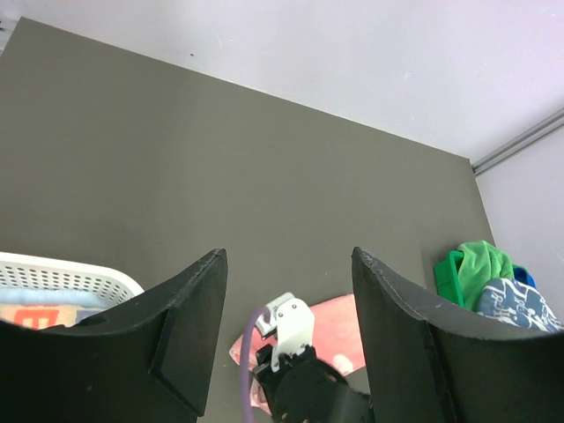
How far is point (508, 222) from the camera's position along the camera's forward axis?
0.924 metres

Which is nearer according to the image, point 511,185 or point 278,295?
point 278,295

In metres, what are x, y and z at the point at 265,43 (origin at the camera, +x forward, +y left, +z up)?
(0.661, 0.040, 0.325)

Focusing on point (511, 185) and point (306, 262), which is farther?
point (511, 185)

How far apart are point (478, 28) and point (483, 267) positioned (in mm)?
468

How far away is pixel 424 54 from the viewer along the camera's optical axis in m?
0.685

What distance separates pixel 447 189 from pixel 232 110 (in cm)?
58.6

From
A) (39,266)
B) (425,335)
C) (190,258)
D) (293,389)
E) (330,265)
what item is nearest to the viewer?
(425,335)

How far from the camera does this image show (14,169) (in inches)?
19.45

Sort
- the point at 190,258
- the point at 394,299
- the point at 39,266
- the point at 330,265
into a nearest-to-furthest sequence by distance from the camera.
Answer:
the point at 394,299
the point at 39,266
the point at 190,258
the point at 330,265

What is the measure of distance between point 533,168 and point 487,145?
0.128m

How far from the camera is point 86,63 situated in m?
0.614

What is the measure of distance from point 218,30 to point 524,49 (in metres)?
0.603

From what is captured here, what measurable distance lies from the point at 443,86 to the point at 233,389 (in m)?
0.735

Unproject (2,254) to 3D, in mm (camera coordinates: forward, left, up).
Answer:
(377, 315, -47)

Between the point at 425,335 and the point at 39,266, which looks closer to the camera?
the point at 425,335

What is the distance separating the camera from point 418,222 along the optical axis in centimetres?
79.7

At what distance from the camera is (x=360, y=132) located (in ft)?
2.775

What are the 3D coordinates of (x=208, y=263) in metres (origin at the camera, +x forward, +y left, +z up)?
(0.121, 0.028, -0.018)

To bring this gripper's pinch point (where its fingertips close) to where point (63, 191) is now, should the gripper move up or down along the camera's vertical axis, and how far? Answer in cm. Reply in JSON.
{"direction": "up", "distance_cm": 5.0}

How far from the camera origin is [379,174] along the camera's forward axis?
0.809 m

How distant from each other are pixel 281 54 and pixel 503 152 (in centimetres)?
69.0

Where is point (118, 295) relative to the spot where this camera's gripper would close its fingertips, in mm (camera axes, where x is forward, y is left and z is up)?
(283, 213, -86)

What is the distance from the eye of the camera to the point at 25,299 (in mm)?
421

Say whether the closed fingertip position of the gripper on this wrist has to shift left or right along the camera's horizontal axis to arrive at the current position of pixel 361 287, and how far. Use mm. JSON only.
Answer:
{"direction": "right", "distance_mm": 27}

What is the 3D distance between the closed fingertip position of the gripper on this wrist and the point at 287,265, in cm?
46.9

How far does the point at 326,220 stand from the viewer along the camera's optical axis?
0.688m
